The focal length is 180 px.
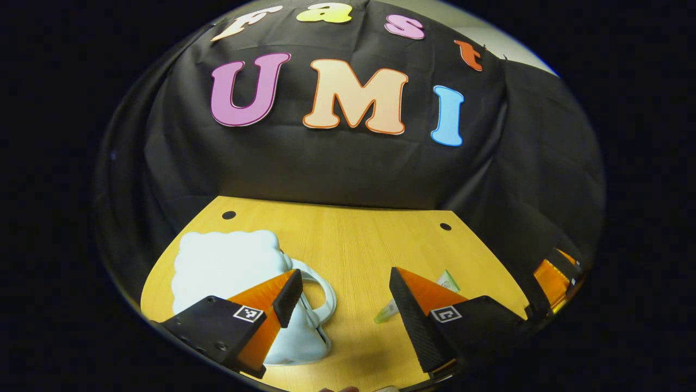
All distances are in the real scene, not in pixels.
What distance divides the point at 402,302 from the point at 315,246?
0.418 m

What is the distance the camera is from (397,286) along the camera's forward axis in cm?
12.2

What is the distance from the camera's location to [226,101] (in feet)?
1.324

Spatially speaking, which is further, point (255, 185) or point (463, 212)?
point (463, 212)

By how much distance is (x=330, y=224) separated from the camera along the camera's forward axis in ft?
1.964

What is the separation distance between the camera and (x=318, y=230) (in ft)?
1.841

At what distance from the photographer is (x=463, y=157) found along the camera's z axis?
63.0cm

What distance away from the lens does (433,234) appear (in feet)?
1.996

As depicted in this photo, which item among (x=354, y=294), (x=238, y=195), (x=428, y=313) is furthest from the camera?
(x=238, y=195)

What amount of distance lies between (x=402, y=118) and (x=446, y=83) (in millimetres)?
288

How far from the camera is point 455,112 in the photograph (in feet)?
1.710

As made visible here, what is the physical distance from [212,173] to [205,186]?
9.7 centimetres

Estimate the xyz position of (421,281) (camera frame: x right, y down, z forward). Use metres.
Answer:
(0.057, 0.073, 0.112)

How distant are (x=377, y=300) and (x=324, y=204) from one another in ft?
1.519

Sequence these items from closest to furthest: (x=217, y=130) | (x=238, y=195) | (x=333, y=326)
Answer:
(x=333, y=326)
(x=217, y=130)
(x=238, y=195)

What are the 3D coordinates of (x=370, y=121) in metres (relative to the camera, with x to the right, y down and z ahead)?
(0.075, -0.291, 0.522)

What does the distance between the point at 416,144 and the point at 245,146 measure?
62.9 cm

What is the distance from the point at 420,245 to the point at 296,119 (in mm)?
637

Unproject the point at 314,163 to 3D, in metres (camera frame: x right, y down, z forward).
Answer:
(-0.116, -0.139, 0.593)

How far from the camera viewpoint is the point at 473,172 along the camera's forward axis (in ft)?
2.222

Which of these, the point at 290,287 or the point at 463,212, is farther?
the point at 463,212

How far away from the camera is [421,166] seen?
2.086 ft

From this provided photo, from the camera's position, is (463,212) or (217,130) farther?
(463,212)
